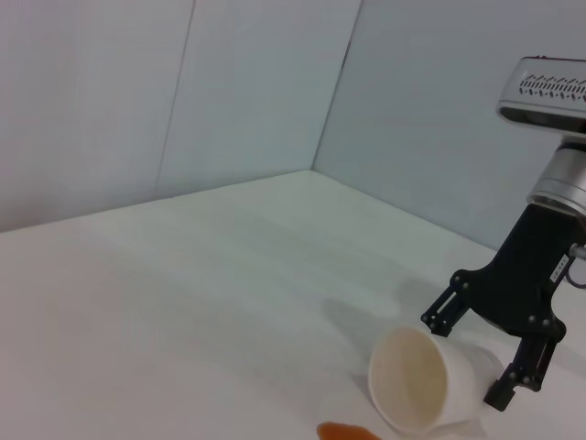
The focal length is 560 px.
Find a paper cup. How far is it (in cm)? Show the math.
Location: (426, 379)
Edges: (369, 367), (484, 403)
Apparent size = √((484 - 369)² + (403 - 367)²) = 121 px
Actual size ≈ 8.3 cm
Depth = focal length × actual size / apparent size = 560 × 8.3 / 121 = 38.4 cm
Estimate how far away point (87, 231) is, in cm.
51.3
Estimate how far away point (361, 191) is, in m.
0.94
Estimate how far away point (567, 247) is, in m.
0.37
